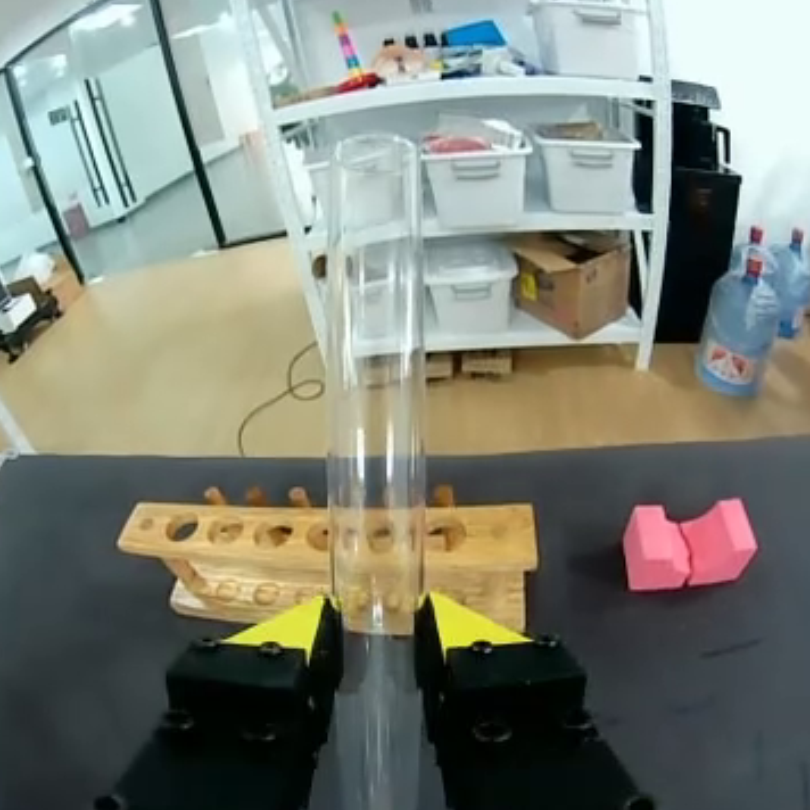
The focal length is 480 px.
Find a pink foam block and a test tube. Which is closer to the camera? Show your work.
Pink foam block: pixel (722, 538), depth ≈ 24.7 cm
Test tube: pixel (372, 260), depth ≈ 11.2 cm
Compare the depths: 11.2 < 24.7
Closer to the camera: test tube
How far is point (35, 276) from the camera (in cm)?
290.2
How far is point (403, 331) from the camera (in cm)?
11.2
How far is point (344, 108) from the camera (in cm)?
111.1
